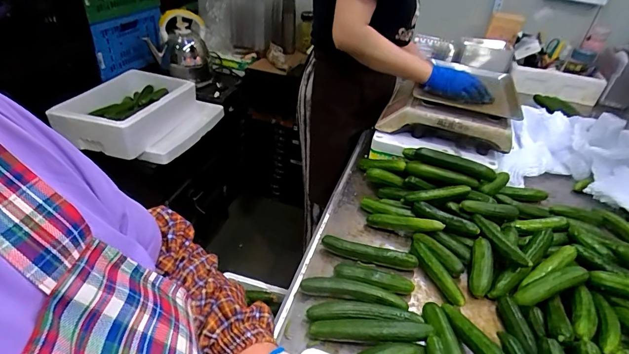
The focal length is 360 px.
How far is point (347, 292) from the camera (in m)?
0.566
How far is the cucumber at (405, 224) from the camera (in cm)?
70.3
